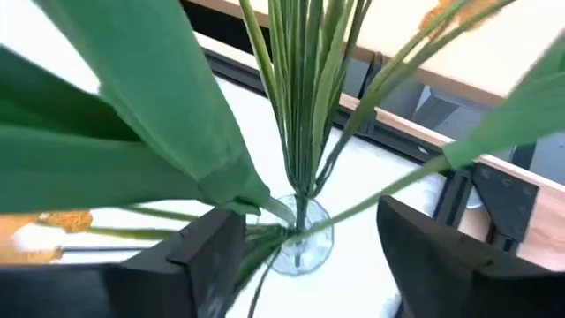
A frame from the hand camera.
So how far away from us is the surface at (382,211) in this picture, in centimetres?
10.1 centimetres
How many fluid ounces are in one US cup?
8 fluid ounces
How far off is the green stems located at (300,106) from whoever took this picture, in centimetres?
13.2 centimetres
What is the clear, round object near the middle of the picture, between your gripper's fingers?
It looks like a clear glass or plastic vase holding green stems.
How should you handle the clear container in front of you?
Grip it gently and keep it upright.
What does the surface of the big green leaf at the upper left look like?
It is fairly smooth and plain green, with no bold pattern.
